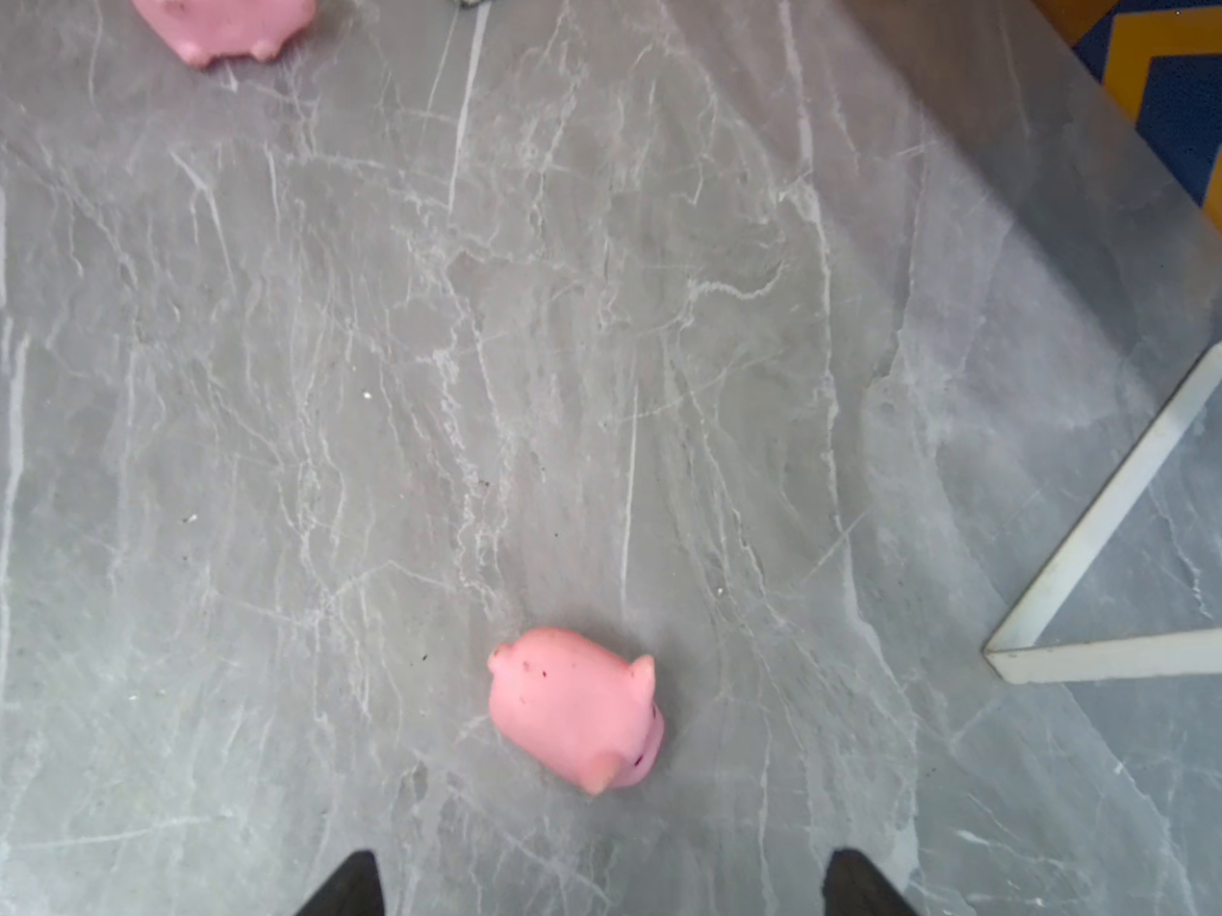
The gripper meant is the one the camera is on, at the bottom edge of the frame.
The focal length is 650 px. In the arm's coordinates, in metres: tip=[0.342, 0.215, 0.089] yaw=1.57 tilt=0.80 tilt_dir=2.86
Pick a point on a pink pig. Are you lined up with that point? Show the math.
Pink pig: pixel (572, 708)
Where the gripper would land if lowered straight down: (514, 813)
Offset right in the image: about 0.009 m
Offset up in the image: about 0.024 m
Image right, in the arm's axes = (cos(yaw), sin(yaw)) = (cos(1.57), sin(1.57)) = (0.001, 1.000)
Image up, in the arm's axes = (-sin(yaw), cos(yaw)) = (-1.000, 0.001)
Move = offset right * image right + offset up * image up = 0.009 * (0.001, 1.000) + 0.024 * (-1.000, 0.001) = (-0.024, 0.009) m
Target = tip + move = (0.342, 0.215) + (-0.024, 0.009) = (0.318, 0.224) m
Distance to move = sqrt((-0.024)^2 + 0.009^2) = 0.026 m
Lined up (within 0.02 m)? 0.026 >= 0.02, so no
